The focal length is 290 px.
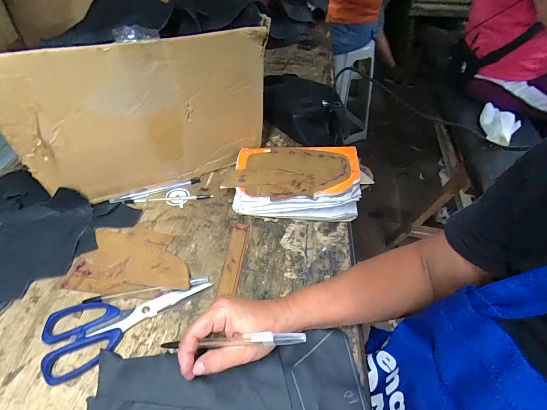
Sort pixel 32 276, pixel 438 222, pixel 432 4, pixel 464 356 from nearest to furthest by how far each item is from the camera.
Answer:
1. pixel 464 356
2. pixel 32 276
3. pixel 438 222
4. pixel 432 4

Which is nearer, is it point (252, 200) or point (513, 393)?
point (513, 393)

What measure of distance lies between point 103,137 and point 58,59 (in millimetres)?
107

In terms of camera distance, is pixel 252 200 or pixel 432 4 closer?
pixel 252 200

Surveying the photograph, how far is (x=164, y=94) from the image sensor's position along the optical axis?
38.6cm

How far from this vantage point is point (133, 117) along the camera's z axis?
0.392 meters

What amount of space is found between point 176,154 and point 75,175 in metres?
0.142

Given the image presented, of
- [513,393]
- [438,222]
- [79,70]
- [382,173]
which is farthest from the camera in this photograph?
[382,173]

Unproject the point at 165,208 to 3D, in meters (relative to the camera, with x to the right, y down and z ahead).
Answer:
(-0.176, 0.006, 0.479)

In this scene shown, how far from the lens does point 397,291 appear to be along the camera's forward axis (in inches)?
13.08

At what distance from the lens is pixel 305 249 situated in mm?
434

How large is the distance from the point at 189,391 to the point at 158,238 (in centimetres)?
21.2

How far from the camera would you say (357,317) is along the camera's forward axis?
1.093 feet

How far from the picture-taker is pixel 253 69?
1.463 ft

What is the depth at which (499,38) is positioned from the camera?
0.981 metres

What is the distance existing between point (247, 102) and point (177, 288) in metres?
0.301

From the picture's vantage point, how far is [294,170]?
18.56 inches

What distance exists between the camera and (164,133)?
428 millimetres

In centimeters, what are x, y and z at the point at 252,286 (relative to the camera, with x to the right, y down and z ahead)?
(-2.8, 10.8, 38.9)

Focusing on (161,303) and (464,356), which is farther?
(161,303)

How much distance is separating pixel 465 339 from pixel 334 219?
0.258m

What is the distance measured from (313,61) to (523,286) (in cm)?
84.5

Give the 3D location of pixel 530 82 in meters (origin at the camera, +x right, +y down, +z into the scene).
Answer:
(0.907, -0.430, 1.032)
